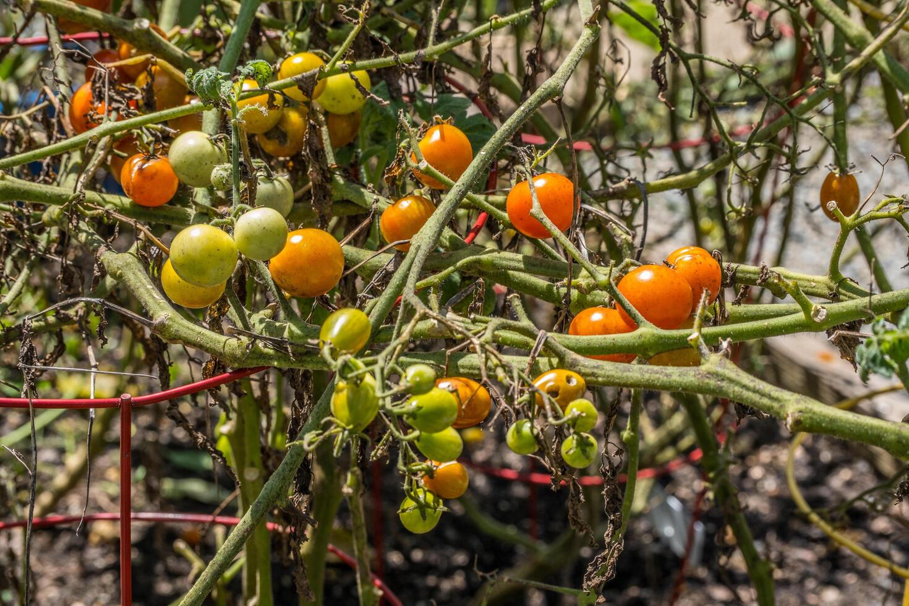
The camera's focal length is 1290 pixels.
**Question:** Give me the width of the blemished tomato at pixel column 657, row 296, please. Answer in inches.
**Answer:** 1.1 in

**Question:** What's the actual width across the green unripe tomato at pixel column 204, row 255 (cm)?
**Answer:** 2.4 cm

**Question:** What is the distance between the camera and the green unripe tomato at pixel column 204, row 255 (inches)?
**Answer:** 18.2 in

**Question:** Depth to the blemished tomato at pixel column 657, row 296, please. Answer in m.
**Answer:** 0.484 m

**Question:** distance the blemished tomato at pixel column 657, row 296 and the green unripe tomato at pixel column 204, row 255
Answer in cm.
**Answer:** 16.8 cm

